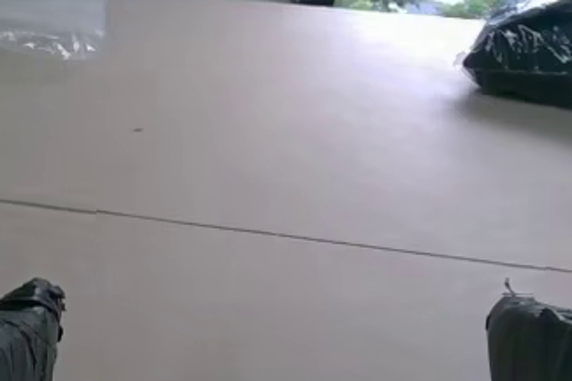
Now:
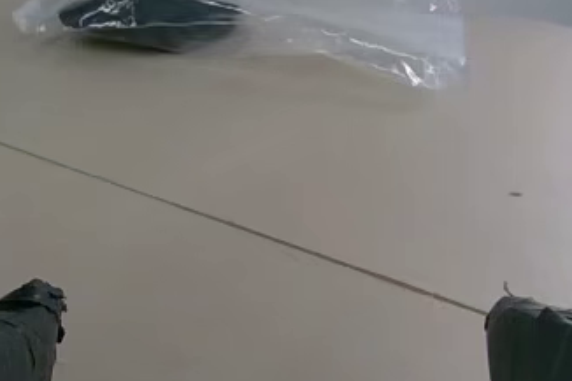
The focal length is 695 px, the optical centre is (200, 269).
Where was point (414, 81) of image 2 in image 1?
[66, 56]
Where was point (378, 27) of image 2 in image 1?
[31, 14]
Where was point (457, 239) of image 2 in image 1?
[88, 172]
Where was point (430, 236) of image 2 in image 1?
[68, 173]
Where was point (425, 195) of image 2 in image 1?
[68, 145]
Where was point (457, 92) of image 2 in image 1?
[103, 60]
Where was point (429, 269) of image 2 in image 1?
[64, 197]
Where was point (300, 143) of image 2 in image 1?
out of view
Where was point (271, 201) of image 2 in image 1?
out of view
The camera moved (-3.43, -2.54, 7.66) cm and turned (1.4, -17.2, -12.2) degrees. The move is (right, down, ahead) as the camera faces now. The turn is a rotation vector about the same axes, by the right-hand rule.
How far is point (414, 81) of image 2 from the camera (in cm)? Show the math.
In image 1: (66, 56)
Lens distortion: small
Corrected for the turn = (66, 56) rotated by (-1.4, 17.2, 12.2) degrees = (321, 74)
Parallax in x = 321 − 414 = -93 px
Pixels from centre = 321 − 200 = 121 px
Depth = (focal length × move right − pixels from centre × move ahead) / parallax = (695 × (-3.43) − 121 × 7.66) / (-93) = (-2383.85 − 926.86) / (-93) = -3310.71 / (-93) = 35.6 cm
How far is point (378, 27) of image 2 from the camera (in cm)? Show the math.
In image 1: (31, 14)
Lens distortion: small
Corrected for the turn = (31, 14) rotated by (-1.4, 17.2, 12.2) degrees = (296, 30)
Parallax in x = 296 − 378 = -82 px
Pixels from centre = 296 − 200 = 96 px
Depth = (focal length × move right − pixels from centre × move ahead) / parallax = (695 × (-3.43) − 96 × 7.66) / (-82) = (-2383.85 − 735.36) / (-82) = -3119.21 / (-82) = 38.0 cm
